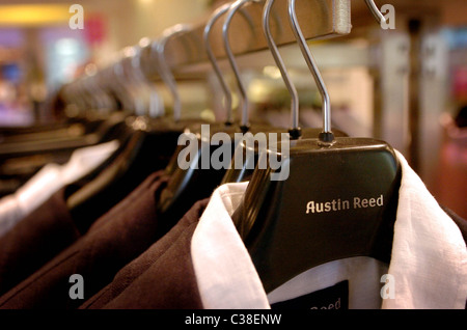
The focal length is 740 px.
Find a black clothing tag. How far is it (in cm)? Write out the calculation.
Location: (320, 299)
Edge pixels: (271, 307), (348, 294)
Span in pixels = sqrt((348 - 271)^2 + (307 - 294)^2) = 78 px
Actual span: about 5.1 cm
Distance from the camera = focal length * actual span / span in pixels = 740 * 5.1 / 78 = 48.4 cm
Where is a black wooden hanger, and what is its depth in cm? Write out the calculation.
Location: (127, 165)
Edge pixels: (77, 223), (168, 119)
Span in pixels = sqrt((168 - 77)^2 + (223 - 119)^2) = 138 px
Actual span: about 12.2 cm
Distance from the camera = focal length * actual span / span in pixels = 740 * 12.2 / 138 = 65.4 cm
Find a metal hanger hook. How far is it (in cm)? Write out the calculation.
Location: (165, 65)
Edge pixels: (168, 28), (175, 120)
Span in pixels = sqrt((175 - 168)^2 + (120 - 28)^2) = 92 px
Actual span: about 9.4 cm
Distance from the camera = focal length * actual span / span in pixels = 740 * 9.4 / 92 = 75.6 cm
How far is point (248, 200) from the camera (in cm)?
43.1
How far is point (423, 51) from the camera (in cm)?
77.2
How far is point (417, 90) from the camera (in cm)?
77.9
